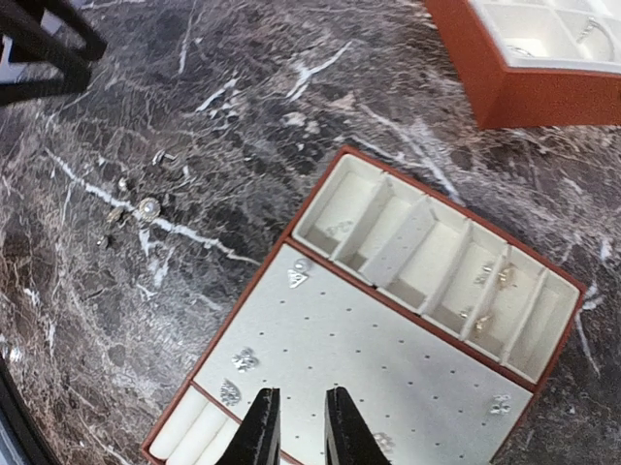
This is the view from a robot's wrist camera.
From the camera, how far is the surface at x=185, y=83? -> 24.6 cm
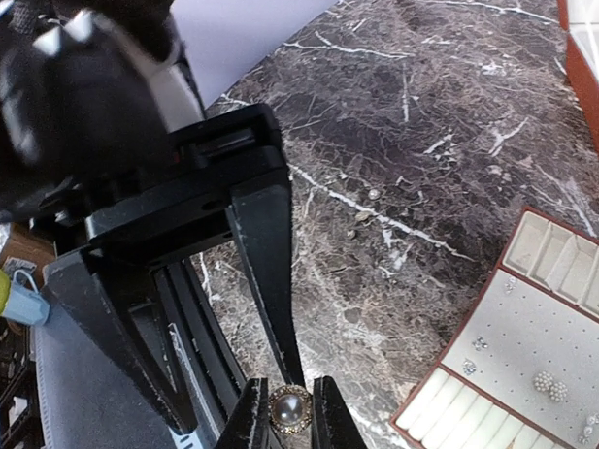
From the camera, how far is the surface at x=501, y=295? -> 22.2 cm
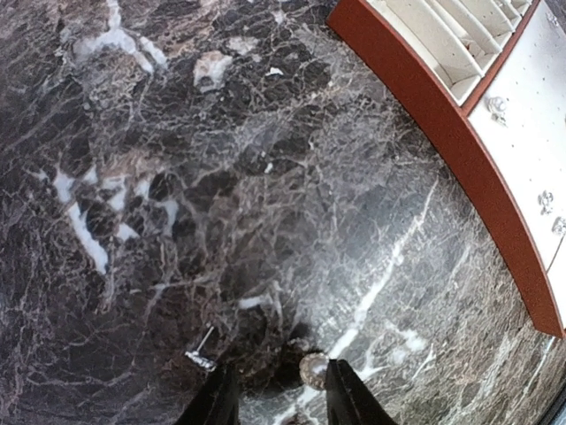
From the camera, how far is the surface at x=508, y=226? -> 10.6 cm
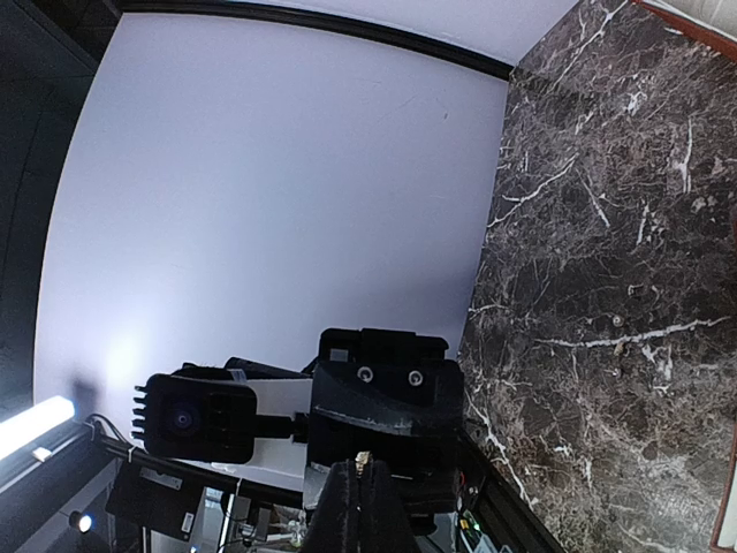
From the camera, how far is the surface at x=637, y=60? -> 31.6 cm
